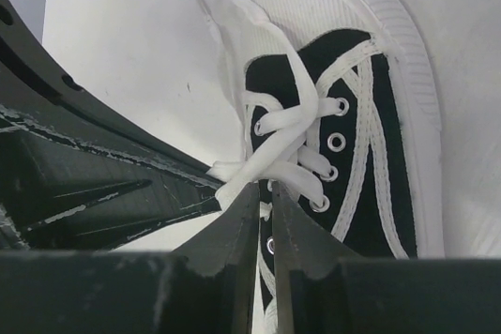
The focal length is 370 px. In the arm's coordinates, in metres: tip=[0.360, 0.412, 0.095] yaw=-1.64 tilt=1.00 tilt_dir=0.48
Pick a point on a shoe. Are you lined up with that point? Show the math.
Shoe: pixel (326, 72)
Where the gripper would land if it went straight down: (353, 169)
Gap right in the picture ≈ 0.009 m, after correcting for the viewing angle (in raw pixels, the point is left of the landing spot)
Gap up in the picture ≈ 0.051 m
Picture right, in the arm's axes = (cos(yaw), sin(yaw)) = (cos(-1.64), sin(-1.64)) = (-0.069, -0.998)
Picture up, in the arm's axes = (-sin(yaw), cos(yaw)) = (0.998, -0.069)
Move = gap right × picture right + gap up × picture up = 0.009 × (-0.069, -0.998) + 0.051 × (0.998, -0.069) = (0.050, -0.013) m
Goal = tip + move = (0.360, 0.412) + (0.050, -0.013) = (0.410, 0.399) m
Length of the move = √(0.050² + (-0.013)²) = 0.052 m
Lined up (within 0.02 m)? 0.052 ≥ 0.02, so no
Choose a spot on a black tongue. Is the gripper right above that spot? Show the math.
Black tongue: pixel (270, 77)
Where the gripper would land if it went straight down: (353, 169)
Gap right in the picture ≈ -0.026 m
Gap up in the picture ≈ 0.051 m
Picture right, in the arm's axes = (cos(yaw), sin(yaw)) = (cos(-1.64), sin(-1.64)) = (-0.069, -0.998)
Picture up, in the arm's axes = (-sin(yaw), cos(yaw)) = (0.998, -0.069)
Move = gap right × picture right + gap up × picture up = -0.026 × (-0.069, -0.998) + 0.051 × (0.998, -0.069) = (0.053, 0.022) m
Goal = tip + move = (0.360, 0.412) + (0.053, 0.022) = (0.413, 0.434) m
Length of the move = √(0.053² + 0.022²) = 0.057 m
Lined up (within 0.02 m)? 0.057 ≥ 0.02, so no
